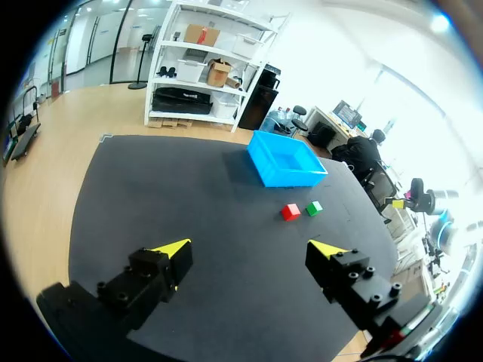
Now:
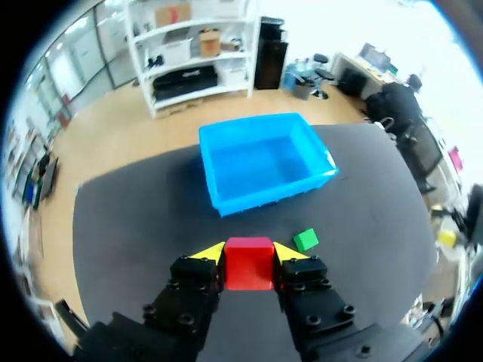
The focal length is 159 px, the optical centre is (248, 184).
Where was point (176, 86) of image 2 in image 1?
[176, 102]
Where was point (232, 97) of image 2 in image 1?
[217, 128]
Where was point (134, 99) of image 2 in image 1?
[127, 102]
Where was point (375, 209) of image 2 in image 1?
[346, 206]
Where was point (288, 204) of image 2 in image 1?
[299, 189]
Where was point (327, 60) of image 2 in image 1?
[305, 113]
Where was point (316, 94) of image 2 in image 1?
hidden
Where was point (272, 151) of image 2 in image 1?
[285, 161]
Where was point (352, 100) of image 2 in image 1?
[318, 150]
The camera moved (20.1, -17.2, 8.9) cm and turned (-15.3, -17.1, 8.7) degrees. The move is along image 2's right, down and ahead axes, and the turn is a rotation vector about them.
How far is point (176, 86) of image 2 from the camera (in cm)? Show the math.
Match in image 1: (176, 102)
Lens distortion: too large to triangulate
Estimated depth ≈ 128.7 cm
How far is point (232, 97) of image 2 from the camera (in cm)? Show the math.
Match in image 1: (217, 128)
Lens distortion: too large to triangulate
Estimated depth ≈ 163.2 cm
